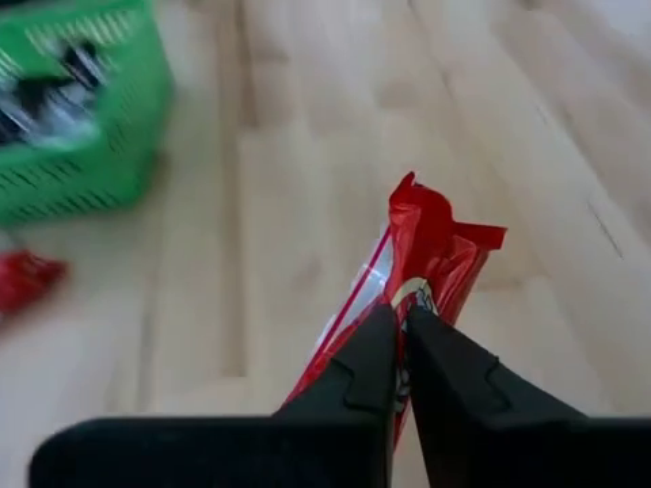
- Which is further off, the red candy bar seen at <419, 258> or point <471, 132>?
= point <471, 132>
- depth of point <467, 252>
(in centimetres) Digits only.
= 11.5
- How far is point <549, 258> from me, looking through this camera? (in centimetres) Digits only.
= 18.3
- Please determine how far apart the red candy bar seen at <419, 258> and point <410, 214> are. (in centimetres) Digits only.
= 1.1
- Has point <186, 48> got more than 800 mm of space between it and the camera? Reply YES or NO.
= NO
